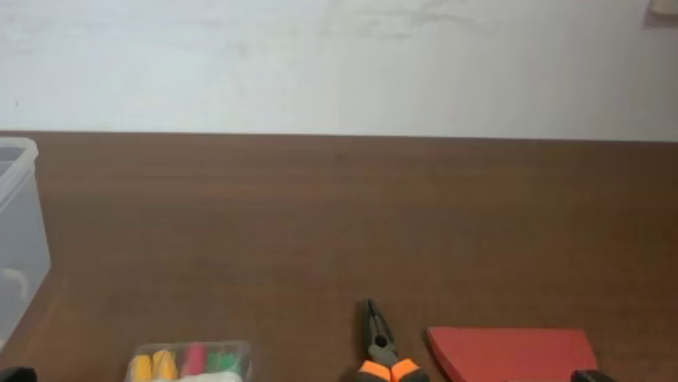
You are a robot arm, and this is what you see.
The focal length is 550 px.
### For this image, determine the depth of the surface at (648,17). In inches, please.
22.6 in

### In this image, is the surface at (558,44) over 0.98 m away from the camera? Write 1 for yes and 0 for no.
0

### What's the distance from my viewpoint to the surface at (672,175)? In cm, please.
56.9 cm

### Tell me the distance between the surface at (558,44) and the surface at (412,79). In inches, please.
6.0 in

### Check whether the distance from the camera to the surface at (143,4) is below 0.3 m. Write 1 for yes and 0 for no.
0

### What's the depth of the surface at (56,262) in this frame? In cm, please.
40.0 cm

